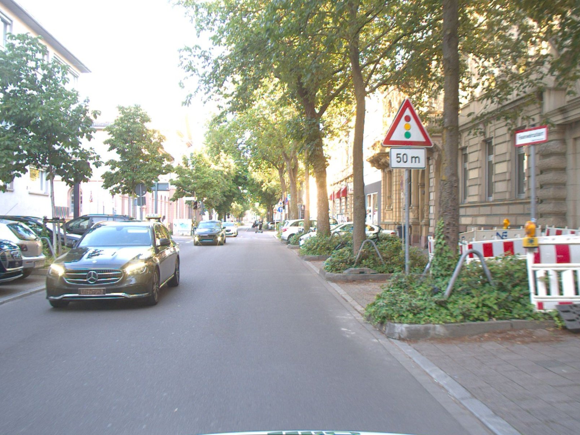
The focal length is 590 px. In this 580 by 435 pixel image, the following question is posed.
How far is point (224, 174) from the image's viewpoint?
77293 mm

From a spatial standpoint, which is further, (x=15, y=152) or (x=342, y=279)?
(x=15, y=152)

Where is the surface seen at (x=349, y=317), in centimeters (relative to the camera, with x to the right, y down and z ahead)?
(96, 153, 938)

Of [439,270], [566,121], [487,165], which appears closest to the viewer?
[439,270]

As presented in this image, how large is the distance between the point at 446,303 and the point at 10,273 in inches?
338

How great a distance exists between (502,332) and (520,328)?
0.26 m

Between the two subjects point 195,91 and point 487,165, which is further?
point 487,165

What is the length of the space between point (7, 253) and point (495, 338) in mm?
9142

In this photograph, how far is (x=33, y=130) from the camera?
16600 mm

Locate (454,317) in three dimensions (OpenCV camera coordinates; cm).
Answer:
(215, 125, 770)

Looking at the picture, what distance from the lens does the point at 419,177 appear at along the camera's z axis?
3004 cm

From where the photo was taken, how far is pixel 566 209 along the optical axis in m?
16.2

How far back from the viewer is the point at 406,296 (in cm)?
818

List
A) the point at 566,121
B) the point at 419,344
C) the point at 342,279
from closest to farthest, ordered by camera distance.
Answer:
the point at 419,344 → the point at 342,279 → the point at 566,121

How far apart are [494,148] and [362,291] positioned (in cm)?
1117

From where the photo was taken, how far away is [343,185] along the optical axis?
5459cm

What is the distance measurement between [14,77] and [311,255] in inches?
450

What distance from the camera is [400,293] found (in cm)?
881

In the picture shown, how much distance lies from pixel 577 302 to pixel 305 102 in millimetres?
17182

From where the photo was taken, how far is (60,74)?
1726 cm

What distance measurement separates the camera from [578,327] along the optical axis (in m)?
7.39

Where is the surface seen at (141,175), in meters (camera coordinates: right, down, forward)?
(-7.23, -1.97, 28.45)
